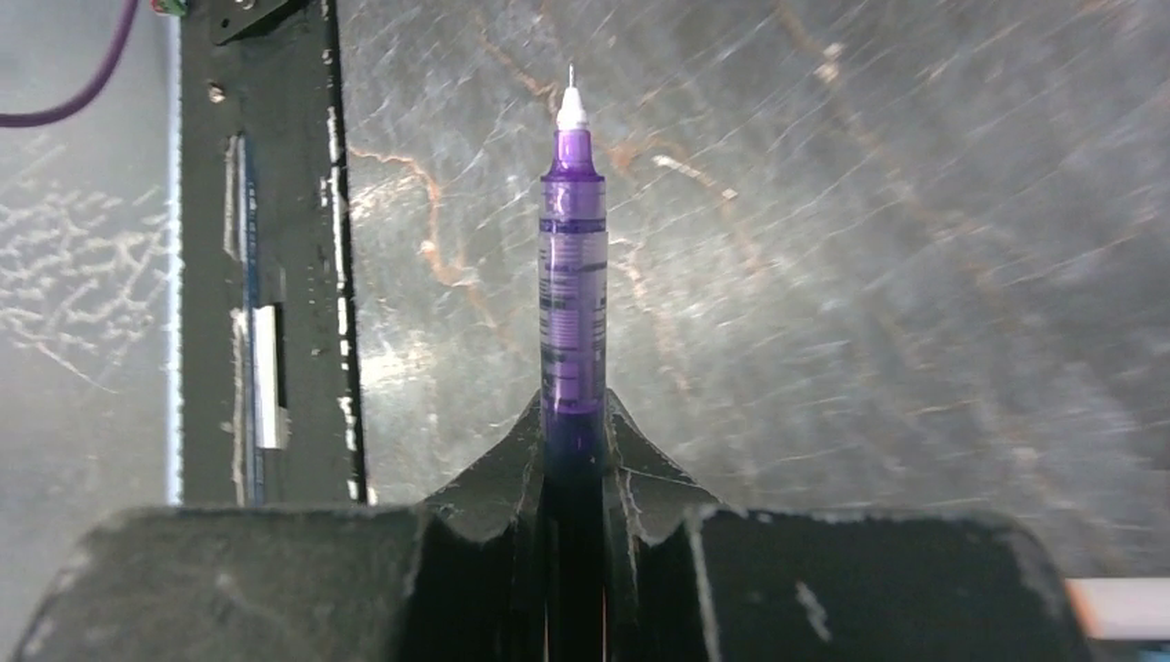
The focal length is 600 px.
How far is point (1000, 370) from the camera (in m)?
0.162
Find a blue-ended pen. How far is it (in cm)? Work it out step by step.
Location: (574, 237)
Endpoints: (538, 274), (604, 274)
Size in pixels = 604 - 538 = 66 px
Physical size ≈ 1.1 cm
Depth = focal length × physical size / size in pixels = 600 × 1.1 / 66 = 10.0 cm
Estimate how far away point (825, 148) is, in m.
0.190
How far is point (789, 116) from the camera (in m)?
0.196
